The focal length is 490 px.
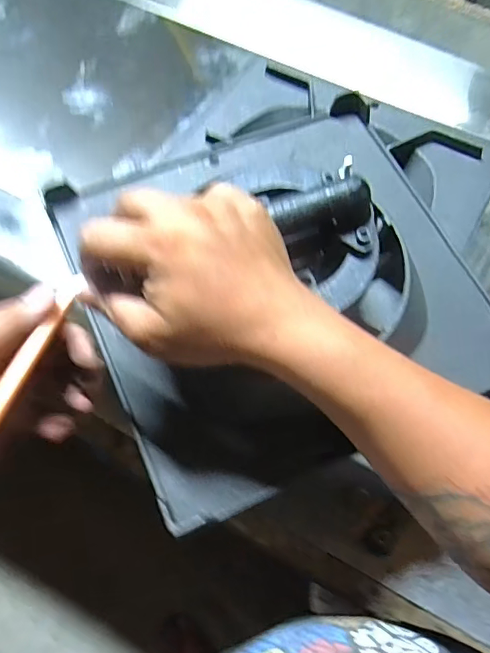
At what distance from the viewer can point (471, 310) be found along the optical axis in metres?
0.386

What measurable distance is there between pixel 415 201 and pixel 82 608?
128.8 centimetres

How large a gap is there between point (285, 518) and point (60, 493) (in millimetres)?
923

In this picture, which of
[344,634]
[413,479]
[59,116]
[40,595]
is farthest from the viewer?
[40,595]

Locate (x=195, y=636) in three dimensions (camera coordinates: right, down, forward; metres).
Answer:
(-0.127, 0.791, 1.170)

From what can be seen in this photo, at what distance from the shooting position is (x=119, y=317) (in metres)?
0.276

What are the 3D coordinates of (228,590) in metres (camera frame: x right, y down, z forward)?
(-0.042, 0.681, 1.192)

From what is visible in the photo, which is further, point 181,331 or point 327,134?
point 327,134

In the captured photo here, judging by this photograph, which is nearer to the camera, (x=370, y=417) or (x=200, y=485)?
(x=370, y=417)

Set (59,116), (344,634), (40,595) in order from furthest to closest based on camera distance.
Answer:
1. (40,595)
2. (59,116)
3. (344,634)

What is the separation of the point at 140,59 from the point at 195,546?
1.095 m

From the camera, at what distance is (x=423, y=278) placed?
401 mm

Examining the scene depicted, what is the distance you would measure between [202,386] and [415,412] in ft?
0.529

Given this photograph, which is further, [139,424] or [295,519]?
[295,519]

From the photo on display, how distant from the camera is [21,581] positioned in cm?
123.4

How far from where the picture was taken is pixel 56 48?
59.3 cm

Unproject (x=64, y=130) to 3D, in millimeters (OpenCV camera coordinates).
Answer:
(-178, -192, 532)

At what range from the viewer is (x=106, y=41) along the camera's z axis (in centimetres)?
60.0

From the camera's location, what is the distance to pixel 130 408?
35.2cm

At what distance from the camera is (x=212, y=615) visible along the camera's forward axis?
1.181 meters

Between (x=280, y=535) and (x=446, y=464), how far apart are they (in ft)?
1.269

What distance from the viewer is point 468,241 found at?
1.468 ft

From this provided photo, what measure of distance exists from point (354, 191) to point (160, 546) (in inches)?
46.57
